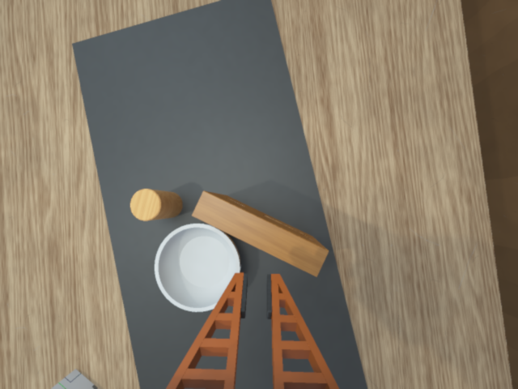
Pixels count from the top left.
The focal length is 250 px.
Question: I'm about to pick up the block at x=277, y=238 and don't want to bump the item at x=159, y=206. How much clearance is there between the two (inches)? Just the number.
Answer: 1.6

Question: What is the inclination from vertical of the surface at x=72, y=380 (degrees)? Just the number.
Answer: 0

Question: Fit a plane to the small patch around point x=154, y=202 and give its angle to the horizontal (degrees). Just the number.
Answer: 2

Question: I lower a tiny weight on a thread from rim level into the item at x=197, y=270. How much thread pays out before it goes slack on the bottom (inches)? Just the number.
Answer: 1.0

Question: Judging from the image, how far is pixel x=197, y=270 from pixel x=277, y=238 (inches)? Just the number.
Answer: 5.0

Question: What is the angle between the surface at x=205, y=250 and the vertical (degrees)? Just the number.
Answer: 90

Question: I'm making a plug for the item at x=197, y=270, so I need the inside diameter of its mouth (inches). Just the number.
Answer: 3.1

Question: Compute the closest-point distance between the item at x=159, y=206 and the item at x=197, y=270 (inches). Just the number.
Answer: 0.6

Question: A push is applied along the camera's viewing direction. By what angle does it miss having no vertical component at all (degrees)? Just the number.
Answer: 85

